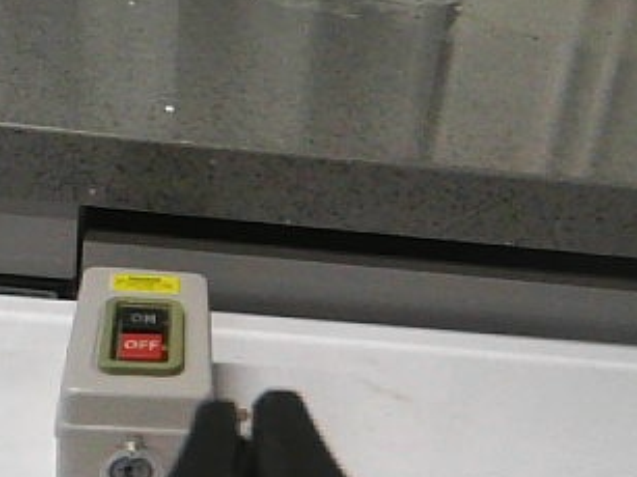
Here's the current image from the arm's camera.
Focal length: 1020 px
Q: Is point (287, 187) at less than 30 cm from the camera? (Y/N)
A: N
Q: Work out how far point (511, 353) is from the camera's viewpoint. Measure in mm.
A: 557
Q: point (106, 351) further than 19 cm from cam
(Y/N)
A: Y
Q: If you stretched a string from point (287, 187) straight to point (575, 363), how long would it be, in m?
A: 0.183
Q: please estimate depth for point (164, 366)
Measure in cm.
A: 39.5
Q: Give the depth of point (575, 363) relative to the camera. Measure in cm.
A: 55.9
